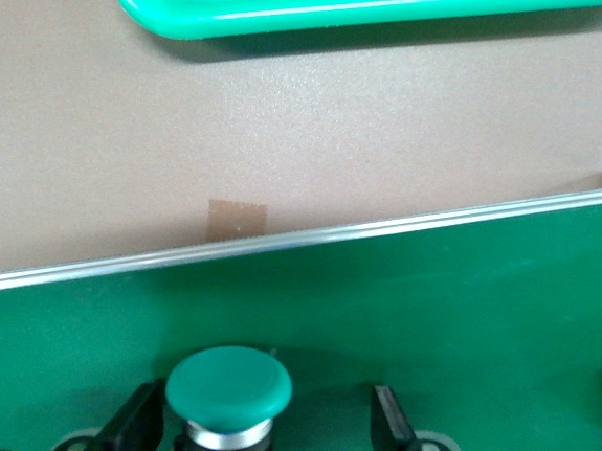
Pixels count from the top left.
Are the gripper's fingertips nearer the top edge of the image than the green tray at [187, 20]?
no
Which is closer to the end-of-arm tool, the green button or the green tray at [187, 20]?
green button
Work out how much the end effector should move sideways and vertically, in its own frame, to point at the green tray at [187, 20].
left by 0.033 m and up by 0.153 m
